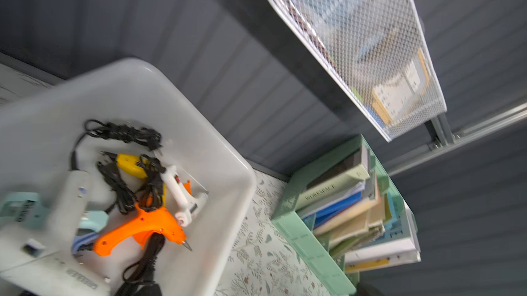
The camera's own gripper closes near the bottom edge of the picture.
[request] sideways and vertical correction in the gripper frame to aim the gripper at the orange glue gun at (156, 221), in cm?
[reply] 16.8 to the left / 13.1 down
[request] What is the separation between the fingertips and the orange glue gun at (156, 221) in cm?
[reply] 30.6
